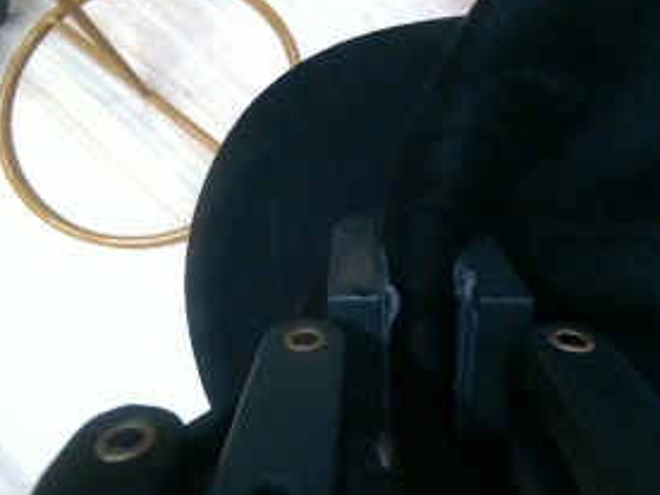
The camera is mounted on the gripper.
[request] What is the Euclidean distance between the point at (x=245, y=68) and the point at (x=634, y=424)? (Unit: millimeters) Number only.
[reply] 263
[request] Of the two, the point at (x=175, y=395) and the point at (x=634, y=424), which is closest to the camera?
[reply] point at (x=634, y=424)
[request] From the camera, how far is the point at (x=5, y=89)? (Unit: millimeters) Number only.
[reply] 282
